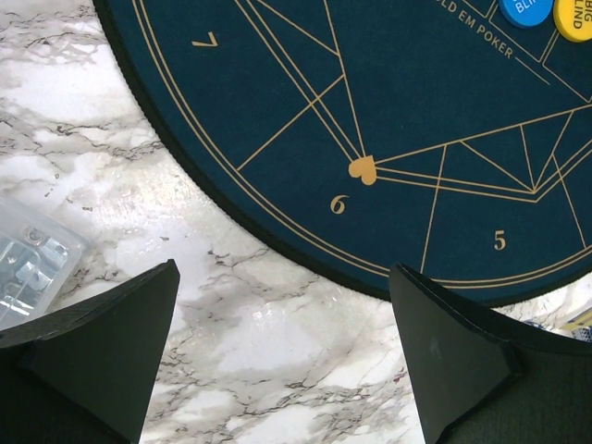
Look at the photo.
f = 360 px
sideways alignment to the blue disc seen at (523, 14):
Right by 193 millimetres.
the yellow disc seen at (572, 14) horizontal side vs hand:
Right.
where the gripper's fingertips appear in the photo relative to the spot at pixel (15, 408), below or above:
Above.
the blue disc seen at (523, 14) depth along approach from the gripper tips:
245 millimetres.
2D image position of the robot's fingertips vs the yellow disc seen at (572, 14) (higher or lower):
Lower.
